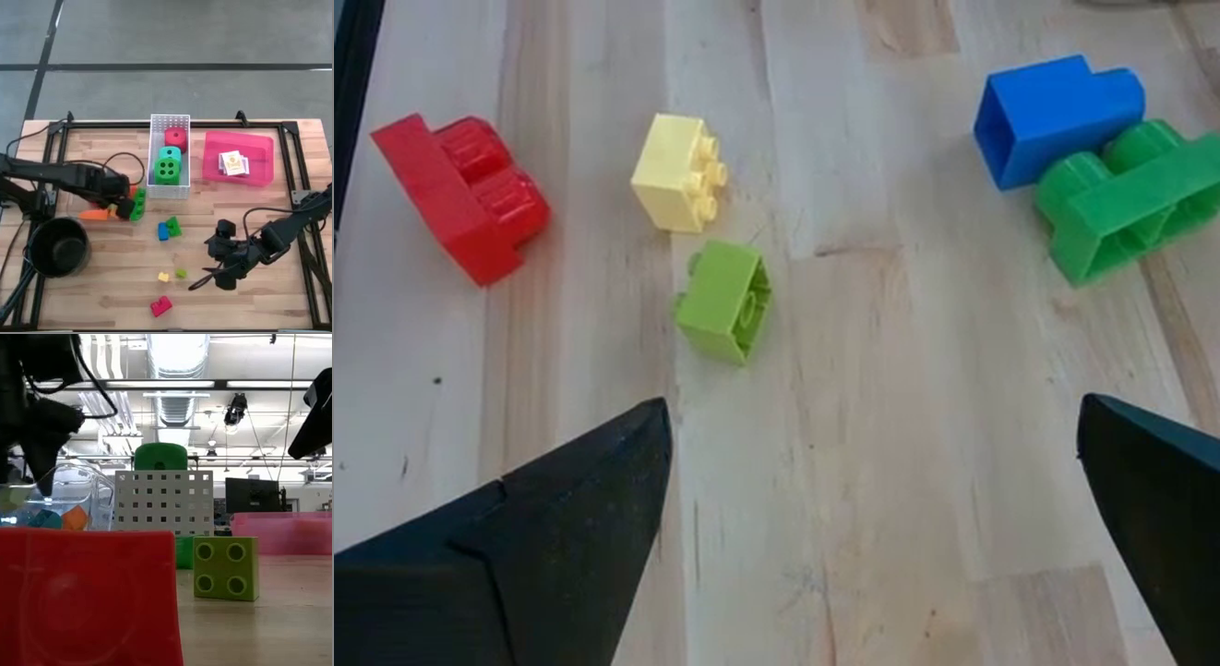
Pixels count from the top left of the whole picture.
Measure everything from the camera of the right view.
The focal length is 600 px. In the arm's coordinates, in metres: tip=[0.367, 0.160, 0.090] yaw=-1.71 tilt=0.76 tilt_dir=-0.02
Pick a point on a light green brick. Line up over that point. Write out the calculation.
Light green brick: at (725, 296)
Spot straight below the gripper: (899, 500)
Gap right in the picture ~ -0.054 m
Gap up in the picture ~ 0.060 m
Picture right, in the arm's axes = (cos(yaw), sin(yaw)) = (cos(-1.71), sin(-1.71)) = (-0.139, -0.990)
Picture up, in the arm's axes = (-sin(yaw), cos(yaw)) = (0.990, -0.139)
Move = gap right * picture right + gap up * picture up = -0.054 * (-0.139, -0.990) + 0.060 * (0.990, -0.139) = (0.067, 0.045) m
Goal = tip + move = (0.367, 0.160) + (0.067, 0.045) = (0.434, 0.205) m
Distance to move = sqrt(0.067**2 + 0.045**2) = 0.081 m
Lined up already (within 0.02 m)? 0.081 >= 0.02, so no
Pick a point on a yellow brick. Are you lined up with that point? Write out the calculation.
Yellow brick: at (680, 173)
Spot straight below the gripper: (899, 500)
Gap right in the picture ~ -0.074 m
Gap up in the picture ~ 0.109 m
Picture right, in the arm's axes = (cos(yaw), sin(yaw)) = (cos(-1.71), sin(-1.71)) = (-0.139, -0.990)
Picture up, in the arm's axes = (-sin(yaw), cos(yaw)) = (0.990, -0.139)
Move = gap right * picture right + gap up * picture up = -0.074 * (-0.139, -0.990) + 0.109 * (0.990, -0.139) = (0.118, 0.058) m
Goal = tip + move = (0.367, 0.160) + (0.118, 0.058) = (0.485, 0.218) m
Distance to move = sqrt(0.118**2 + 0.058**2) = 0.131 m
Lined up (within 0.02 m)? 0.131 >= 0.02, so no
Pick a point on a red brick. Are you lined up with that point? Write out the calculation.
Red brick: at (458, 195)
Spot straight below the gripper: (899, 500)
Gap right in the picture ~ -0.154 m
Gap up in the picture ~ 0.102 m
Picture right, in the arm's axes = (cos(yaw), sin(yaw)) = (cos(-1.71), sin(-1.71)) = (-0.139, -0.990)
Picture up, in the arm's axes = (-sin(yaw), cos(yaw)) = (0.990, -0.139)
Move = gap right * picture right + gap up * picture up = -0.154 * (-0.139, -0.990) + 0.102 * (0.990, -0.139) = (0.122, 0.138) m
Goal = tip + move = (0.367, 0.160) + (0.122, 0.138) = (0.489, 0.298) m
Distance to move = sqrt(0.122**2 + 0.138**2) = 0.184 m
Lined up (within 0.02 m)? 0.184 >= 0.02, so no
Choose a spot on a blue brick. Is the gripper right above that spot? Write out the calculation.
Blue brick: at (1058, 115)
Spot straight below the gripper: (899, 500)
Gap right in the picture ~ 0.063 m
Gap up in the picture ~ 0.130 m
Picture right, in the arm's axes = (cos(yaw), sin(yaw)) = (cos(-1.71), sin(-1.71)) = (-0.139, -0.990)
Picture up, in the arm's axes = (-sin(yaw), cos(yaw)) = (0.990, -0.139)
Move = gap right * picture right + gap up * picture up = 0.063 * (-0.139, -0.990) + 0.130 * (0.990, -0.139) = (0.120, -0.080) m
Goal = tip + move = (0.367, 0.160) + (0.120, -0.080) = (0.487, 0.080) m
Distance to move = sqrt(0.120**2 + (-0.080)**2) = 0.144 m
Lined up (within 0.02 m)? 0.144 >= 0.02, so no
